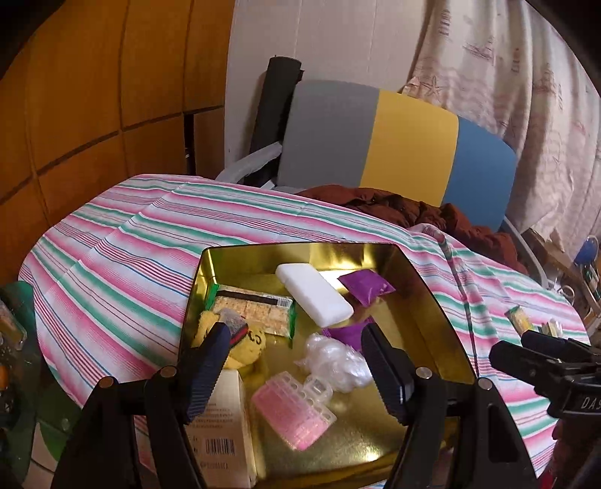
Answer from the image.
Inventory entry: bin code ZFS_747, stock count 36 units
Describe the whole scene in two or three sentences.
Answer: A table covered with a pink, green and white striped cloth holds a shiny golden tray of assorted small items, including purple packets, a white block and a pink plastic container. Black gripper fingers reach in from the bottom of the view. Behind the table are a chair with a grey, yellow and blue back, curved wooden panels and a patterned curtain.
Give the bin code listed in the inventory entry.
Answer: The bin code is ZFS_747.
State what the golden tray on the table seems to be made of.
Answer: Shiny, gold-coloured metal
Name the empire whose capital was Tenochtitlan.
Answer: The Aztec Empire
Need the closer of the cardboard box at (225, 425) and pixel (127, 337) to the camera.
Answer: cardboard box at (225, 425)
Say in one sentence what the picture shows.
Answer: The picture shows black gripper fingers over a golden tray of small household items on a table with a striped cloth.
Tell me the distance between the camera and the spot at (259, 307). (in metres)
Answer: 0.254
